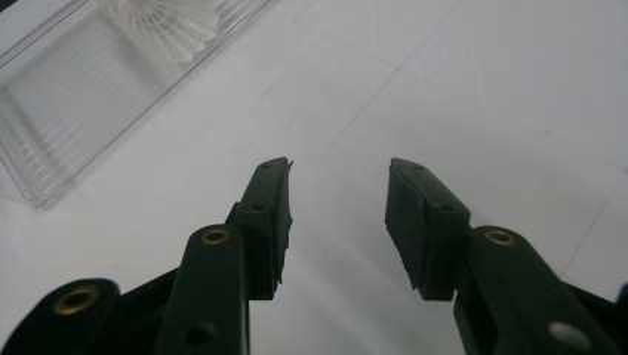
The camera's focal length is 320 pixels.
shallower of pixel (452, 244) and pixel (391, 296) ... Pixel (452, 244).
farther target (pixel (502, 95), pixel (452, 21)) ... Pixel (452, 21).
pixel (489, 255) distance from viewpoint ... 65 mm.
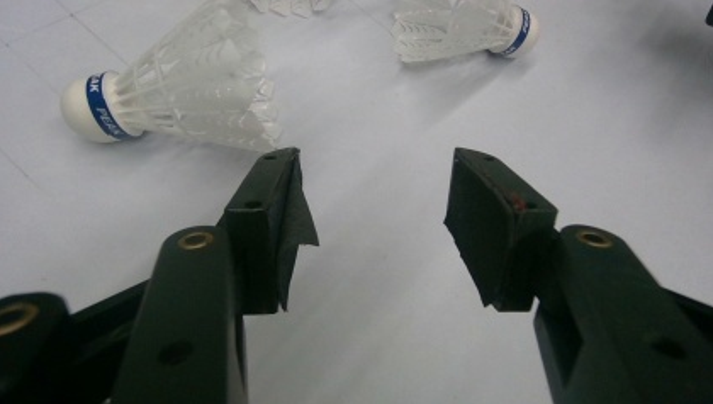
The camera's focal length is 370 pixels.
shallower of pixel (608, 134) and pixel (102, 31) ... Pixel (102, 31).
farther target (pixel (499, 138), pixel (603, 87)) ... Pixel (603, 87).
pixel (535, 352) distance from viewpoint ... 159 mm.
